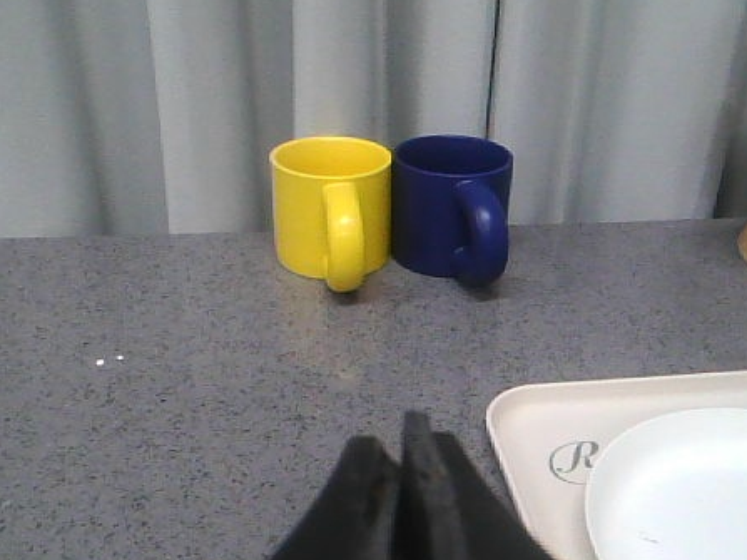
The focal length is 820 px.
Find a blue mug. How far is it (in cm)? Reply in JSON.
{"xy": [450, 179], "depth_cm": 56.6}
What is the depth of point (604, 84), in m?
0.65
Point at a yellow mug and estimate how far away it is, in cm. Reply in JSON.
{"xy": [331, 179], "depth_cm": 56.1}
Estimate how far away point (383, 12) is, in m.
0.61
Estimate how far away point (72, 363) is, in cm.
49.8
